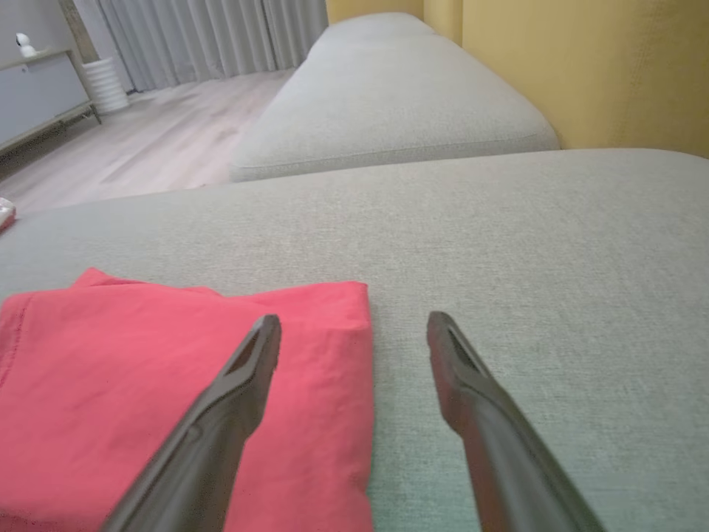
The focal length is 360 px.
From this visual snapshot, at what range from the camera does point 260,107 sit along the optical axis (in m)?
2.369

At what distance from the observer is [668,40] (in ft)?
1.412

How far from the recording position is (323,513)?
121mm

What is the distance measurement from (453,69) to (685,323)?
2.583 ft

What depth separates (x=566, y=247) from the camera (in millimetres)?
256

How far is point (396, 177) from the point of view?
38.8 centimetres

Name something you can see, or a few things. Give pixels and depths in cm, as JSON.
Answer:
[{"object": "garment", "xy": [133, 369], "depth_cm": 16.3}]

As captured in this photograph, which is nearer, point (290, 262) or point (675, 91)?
point (290, 262)

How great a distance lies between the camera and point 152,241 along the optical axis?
12.75 inches

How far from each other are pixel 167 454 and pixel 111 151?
8.137ft

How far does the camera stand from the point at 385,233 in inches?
11.40

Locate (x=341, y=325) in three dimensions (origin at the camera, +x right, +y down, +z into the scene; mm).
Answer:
(-6, 30, 178)

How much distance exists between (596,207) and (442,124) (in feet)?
1.129

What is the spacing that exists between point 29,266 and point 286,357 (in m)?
0.317

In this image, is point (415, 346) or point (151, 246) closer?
point (415, 346)

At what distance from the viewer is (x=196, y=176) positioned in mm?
1552

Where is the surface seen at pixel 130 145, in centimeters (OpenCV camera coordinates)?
(-128.2, -69.0, 208.7)

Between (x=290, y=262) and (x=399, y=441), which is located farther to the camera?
(x=290, y=262)
